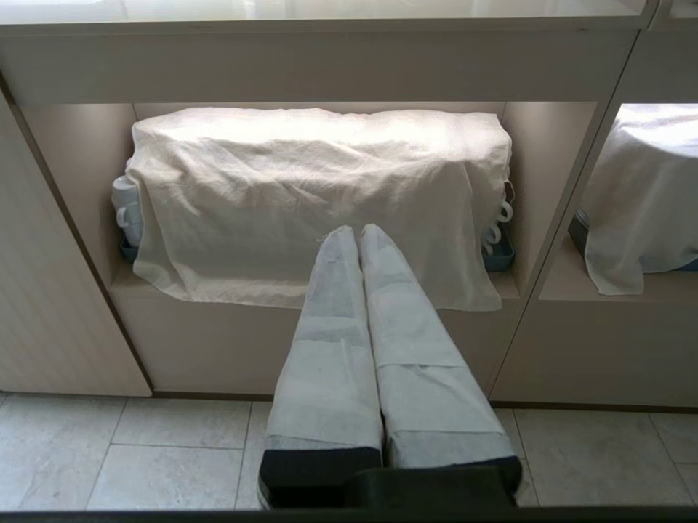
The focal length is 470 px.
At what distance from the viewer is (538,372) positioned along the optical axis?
1.098 m

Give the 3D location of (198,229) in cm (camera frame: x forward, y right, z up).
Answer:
(91.3, -29.6, 6.2)

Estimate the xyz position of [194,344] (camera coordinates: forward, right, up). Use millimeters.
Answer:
(1026, -344, -185)

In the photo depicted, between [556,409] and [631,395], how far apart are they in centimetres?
16.8

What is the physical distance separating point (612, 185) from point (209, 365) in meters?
0.929

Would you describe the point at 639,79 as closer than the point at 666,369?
Yes

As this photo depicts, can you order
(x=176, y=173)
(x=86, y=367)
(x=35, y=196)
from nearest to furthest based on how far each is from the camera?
(x=35, y=196)
(x=176, y=173)
(x=86, y=367)

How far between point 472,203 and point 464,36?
1.167ft

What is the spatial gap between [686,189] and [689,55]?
1.101 feet

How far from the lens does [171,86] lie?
62.5cm

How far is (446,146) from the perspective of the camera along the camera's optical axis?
901 millimetres

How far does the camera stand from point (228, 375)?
1110 millimetres

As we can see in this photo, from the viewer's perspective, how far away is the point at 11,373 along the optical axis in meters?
1.091

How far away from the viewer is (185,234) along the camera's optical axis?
91.5cm

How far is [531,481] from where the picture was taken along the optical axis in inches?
42.46

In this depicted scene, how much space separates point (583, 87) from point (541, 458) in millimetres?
852

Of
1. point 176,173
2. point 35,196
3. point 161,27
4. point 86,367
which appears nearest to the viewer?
point 161,27

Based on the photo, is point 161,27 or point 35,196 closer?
point 161,27

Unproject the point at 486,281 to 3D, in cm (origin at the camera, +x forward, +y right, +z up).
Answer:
(92.0, 25.8, -3.9)

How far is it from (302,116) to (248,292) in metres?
0.381

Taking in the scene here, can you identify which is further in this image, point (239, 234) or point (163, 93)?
point (239, 234)

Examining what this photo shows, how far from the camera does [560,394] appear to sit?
1.159 meters

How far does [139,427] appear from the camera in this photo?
1129 mm
